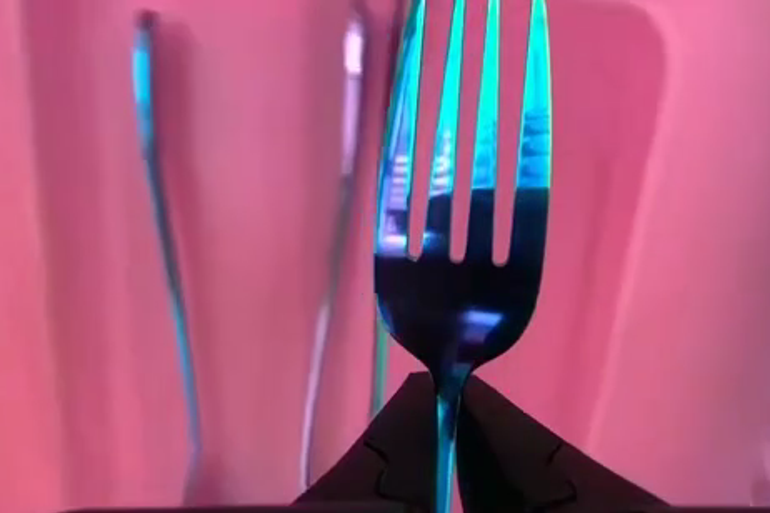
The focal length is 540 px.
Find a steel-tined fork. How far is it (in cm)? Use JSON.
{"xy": [454, 305], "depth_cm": 9.2}
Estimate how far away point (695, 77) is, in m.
0.150
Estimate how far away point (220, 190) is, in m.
0.145
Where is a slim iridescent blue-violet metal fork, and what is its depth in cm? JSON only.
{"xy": [144, 52], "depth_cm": 13.3}
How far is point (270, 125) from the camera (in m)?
0.142
